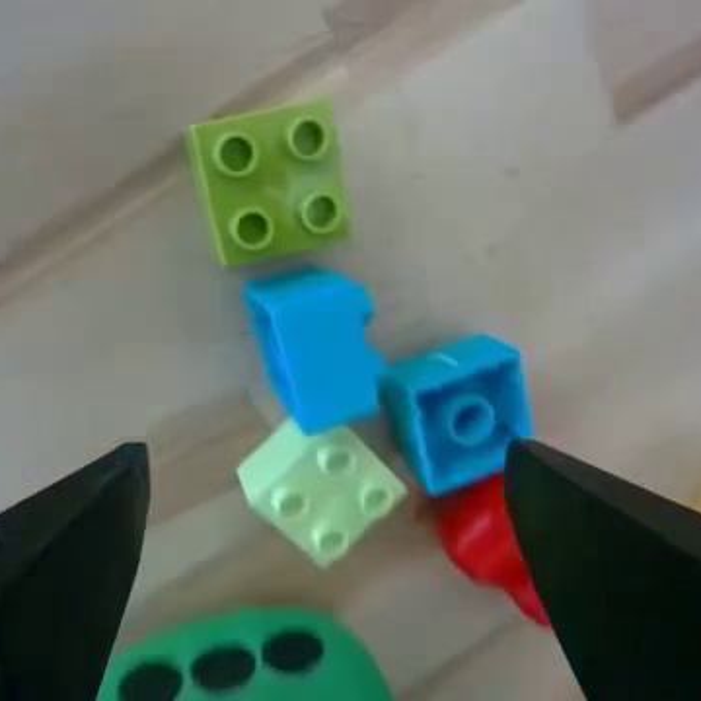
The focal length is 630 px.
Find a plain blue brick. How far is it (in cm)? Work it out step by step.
Pixel: (308, 345)
Edge pixels: (297, 270), (347, 424)
Apparent size = sqrt((347 - 297)^2 + (424 - 270)^2) = 162 px
Real size: about 3.9 cm
Distance = focal length * real size / apparent size = 630 * 3.9 / 162 = 15.2 cm
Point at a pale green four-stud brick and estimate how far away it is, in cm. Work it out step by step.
Pixel: (320, 489)
Edge pixels: (271, 437), (363, 533)
Apparent size = sqrt((363 - 271)^2 + (533 - 437)^2) = 133 px
Real size: about 3.5 cm
Distance = focal length * real size / apparent size = 630 * 3.5 / 133 = 16.6 cm
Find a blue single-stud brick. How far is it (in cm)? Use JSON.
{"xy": [460, 411], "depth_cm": 17.0}
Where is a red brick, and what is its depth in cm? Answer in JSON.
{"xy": [489, 540], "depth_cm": 17.5}
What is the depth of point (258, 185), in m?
0.139
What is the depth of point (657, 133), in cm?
17.8
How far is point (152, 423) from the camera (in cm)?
16.9
